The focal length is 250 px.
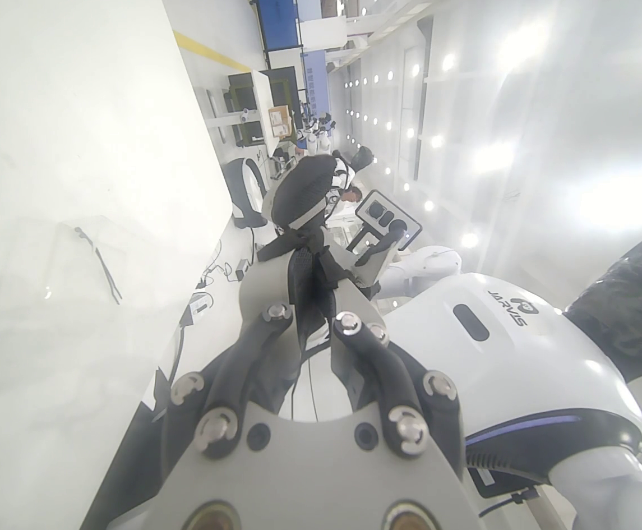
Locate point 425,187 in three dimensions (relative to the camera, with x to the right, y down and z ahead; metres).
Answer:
(2.225, -1.665, 5.318)

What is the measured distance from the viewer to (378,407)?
0.070 m

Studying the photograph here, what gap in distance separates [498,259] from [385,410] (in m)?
4.756

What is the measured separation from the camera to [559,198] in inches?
115.64

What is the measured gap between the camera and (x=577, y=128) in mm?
2626

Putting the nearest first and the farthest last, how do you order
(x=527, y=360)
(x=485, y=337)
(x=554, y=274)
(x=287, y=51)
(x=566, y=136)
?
(x=527, y=360), (x=485, y=337), (x=566, y=136), (x=554, y=274), (x=287, y=51)

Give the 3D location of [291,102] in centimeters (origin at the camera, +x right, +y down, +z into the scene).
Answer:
(-35.7, -197.7, 297.6)

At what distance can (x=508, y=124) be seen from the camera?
3.338 meters

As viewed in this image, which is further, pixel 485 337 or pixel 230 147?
pixel 230 147

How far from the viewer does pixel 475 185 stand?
406.2cm

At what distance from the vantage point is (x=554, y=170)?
2.929m

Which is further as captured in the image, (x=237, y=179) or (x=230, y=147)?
(x=230, y=147)

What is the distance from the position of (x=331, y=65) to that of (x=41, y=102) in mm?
7690

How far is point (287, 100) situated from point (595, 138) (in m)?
3.279

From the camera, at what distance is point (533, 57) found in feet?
9.457

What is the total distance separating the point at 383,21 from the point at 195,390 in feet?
24.203

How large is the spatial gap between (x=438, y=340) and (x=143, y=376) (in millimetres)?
430

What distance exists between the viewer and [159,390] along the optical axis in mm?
810

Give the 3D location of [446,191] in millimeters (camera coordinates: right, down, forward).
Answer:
(2385, -1413, 4760)

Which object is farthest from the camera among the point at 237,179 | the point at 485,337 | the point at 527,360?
the point at 237,179

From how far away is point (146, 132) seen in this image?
1.391ft

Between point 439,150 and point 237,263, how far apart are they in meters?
4.335

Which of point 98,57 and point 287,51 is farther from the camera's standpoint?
point 287,51
